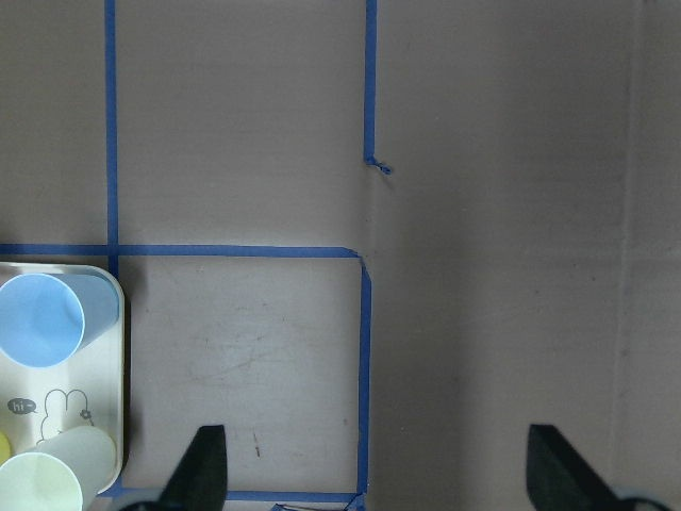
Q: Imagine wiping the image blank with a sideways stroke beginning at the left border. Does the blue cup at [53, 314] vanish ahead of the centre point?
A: yes
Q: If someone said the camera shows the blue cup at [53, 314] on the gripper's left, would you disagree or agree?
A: agree
